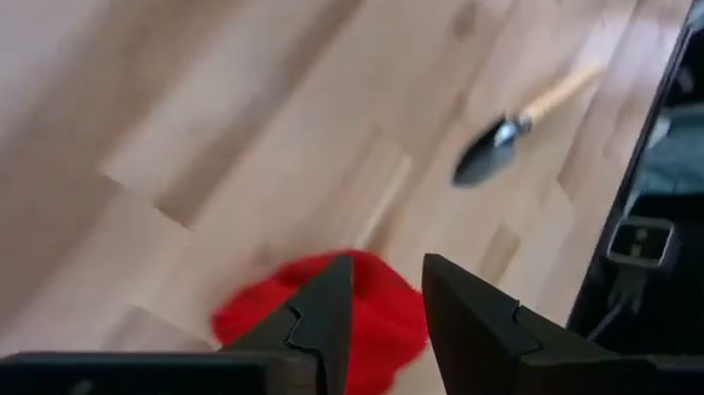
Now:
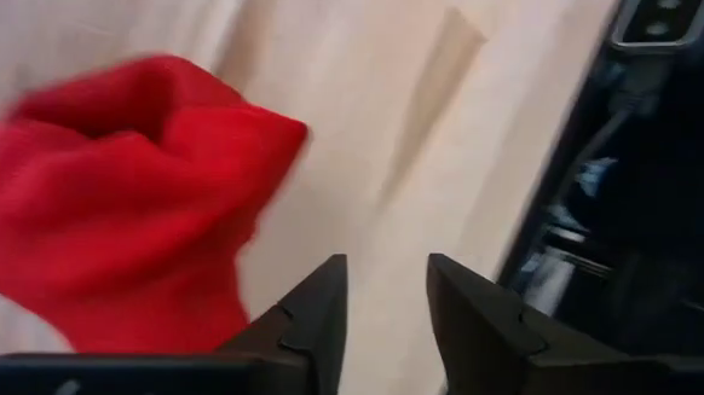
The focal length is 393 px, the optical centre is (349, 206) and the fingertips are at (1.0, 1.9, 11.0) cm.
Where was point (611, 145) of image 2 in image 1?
[608, 331]
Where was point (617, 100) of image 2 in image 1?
[612, 297]
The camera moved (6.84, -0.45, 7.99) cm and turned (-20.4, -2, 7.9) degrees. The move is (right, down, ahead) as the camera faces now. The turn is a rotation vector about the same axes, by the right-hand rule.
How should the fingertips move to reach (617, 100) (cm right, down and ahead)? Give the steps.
In image 1: (612, 297)
Lens distortion: small, but the shift is too small to rely on once the turn is undone
Depth ≈ 27.1 cm
Right of the camera ≈ 18.7 cm
Down from the camera ≈ -7.4 cm
Offset = (right, down, depth) - fingertips = (18.7, -7.4, 27.1) - (1.0, 1.9, 11.0) = (17.7, -9.3, 16.1) cm
Between the fingers? no
